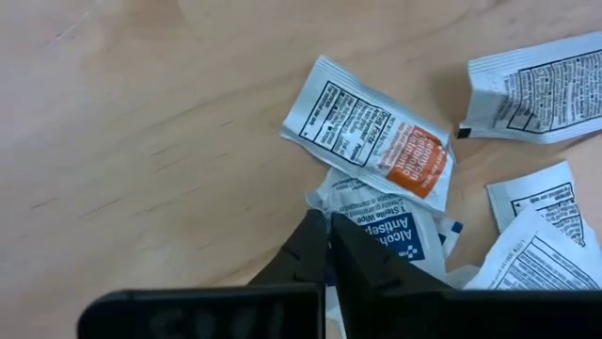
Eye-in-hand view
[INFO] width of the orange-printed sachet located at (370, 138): 2.8 centimetres
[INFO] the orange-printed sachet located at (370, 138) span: 5.9 centimetres
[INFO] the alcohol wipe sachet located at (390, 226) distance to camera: 10.5 centimetres
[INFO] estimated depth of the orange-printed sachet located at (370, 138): 10.2 centimetres
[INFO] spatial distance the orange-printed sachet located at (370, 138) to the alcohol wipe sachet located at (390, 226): 3.1 centimetres
